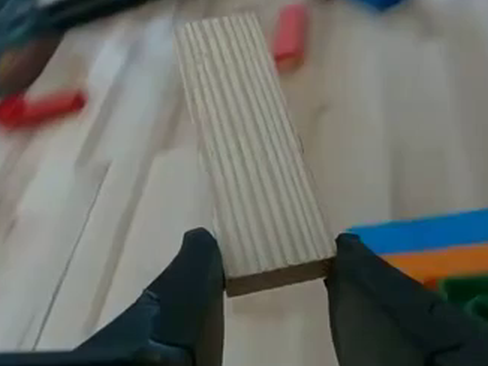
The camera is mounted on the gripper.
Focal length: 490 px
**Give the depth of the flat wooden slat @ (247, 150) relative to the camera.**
11.2 cm

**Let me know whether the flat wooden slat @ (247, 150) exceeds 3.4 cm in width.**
No

